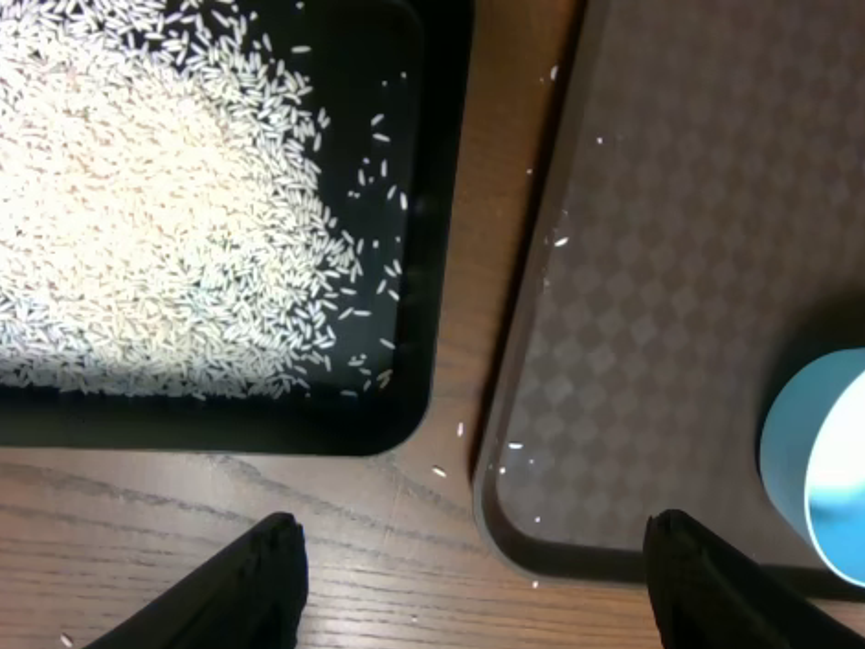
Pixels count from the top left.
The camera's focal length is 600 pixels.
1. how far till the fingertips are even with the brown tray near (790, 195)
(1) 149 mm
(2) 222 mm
2
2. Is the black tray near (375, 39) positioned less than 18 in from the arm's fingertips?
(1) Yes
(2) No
1
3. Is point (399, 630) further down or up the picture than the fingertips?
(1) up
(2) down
2
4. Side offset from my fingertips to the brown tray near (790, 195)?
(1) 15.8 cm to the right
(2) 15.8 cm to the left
1
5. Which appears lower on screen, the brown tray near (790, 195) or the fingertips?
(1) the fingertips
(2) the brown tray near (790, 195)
1
